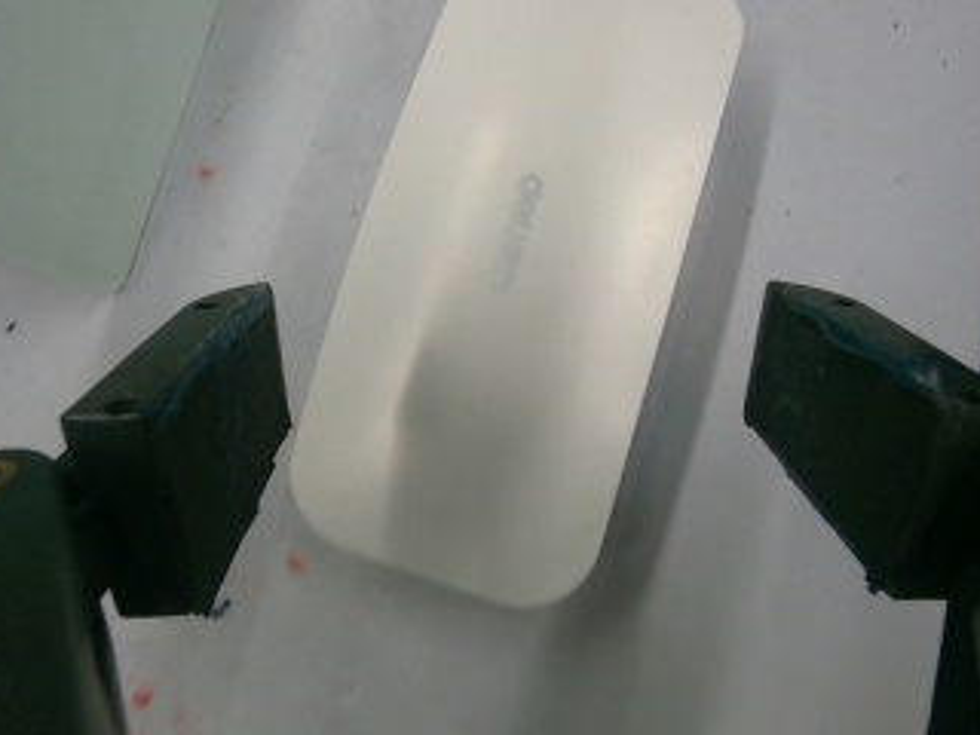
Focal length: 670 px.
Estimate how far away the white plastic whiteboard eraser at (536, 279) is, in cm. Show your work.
Actual size ~ 5.9 cm
Edges: (363, 231), (664, 315)
Size in the image = sqrt((664 - 363)**2 + (315 - 231)**2) = 313 px
Distance = focal length * actual size / size in the image = 670 * 5.9 / 313 = 12.6 cm
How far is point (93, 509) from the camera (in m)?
0.068
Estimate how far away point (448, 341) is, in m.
0.122
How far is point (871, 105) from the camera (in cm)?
14.7
